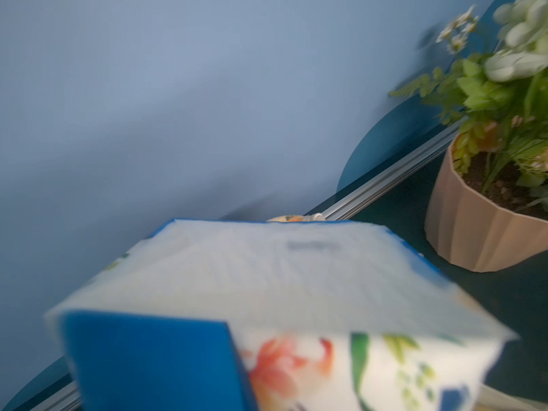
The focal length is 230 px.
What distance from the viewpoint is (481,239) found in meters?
0.340

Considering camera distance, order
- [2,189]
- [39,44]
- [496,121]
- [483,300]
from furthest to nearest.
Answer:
[483,300], [496,121], [2,189], [39,44]

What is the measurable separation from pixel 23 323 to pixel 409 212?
2.205ft

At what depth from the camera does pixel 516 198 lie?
353 millimetres

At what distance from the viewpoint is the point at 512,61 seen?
265 millimetres

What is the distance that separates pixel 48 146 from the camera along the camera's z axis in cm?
19.5

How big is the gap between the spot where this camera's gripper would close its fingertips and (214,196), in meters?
0.259

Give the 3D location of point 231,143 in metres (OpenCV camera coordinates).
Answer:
(-0.055, -0.073, 0.295)

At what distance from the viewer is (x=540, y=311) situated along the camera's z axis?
37.9cm

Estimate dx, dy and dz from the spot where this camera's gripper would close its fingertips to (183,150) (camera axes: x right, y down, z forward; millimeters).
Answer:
(-102, -113, 172)

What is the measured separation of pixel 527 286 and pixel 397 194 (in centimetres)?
26.1

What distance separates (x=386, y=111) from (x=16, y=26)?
0.473 metres

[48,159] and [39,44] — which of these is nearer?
[39,44]

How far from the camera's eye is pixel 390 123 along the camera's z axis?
46.3cm

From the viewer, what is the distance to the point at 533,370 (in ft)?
1.112

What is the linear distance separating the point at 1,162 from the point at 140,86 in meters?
0.124

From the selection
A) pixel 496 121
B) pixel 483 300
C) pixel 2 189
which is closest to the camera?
pixel 2 189

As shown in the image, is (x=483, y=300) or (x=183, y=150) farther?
(x=483, y=300)

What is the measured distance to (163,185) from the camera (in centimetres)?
27.7

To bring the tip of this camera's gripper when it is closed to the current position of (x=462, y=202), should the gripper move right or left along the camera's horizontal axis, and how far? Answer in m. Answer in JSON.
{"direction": "right", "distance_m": 0.269}

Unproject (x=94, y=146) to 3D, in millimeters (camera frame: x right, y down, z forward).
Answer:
(-168, -51, 214)

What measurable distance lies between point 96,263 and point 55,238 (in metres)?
0.058

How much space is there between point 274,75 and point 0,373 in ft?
1.709

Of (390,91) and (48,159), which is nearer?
(48,159)

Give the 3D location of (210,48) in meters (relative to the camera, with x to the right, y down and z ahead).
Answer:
(-0.061, -0.139, 0.223)

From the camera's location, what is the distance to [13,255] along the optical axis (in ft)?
0.745

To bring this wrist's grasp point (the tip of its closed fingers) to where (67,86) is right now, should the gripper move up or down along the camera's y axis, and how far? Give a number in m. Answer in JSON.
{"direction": "up", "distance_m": 0.143}
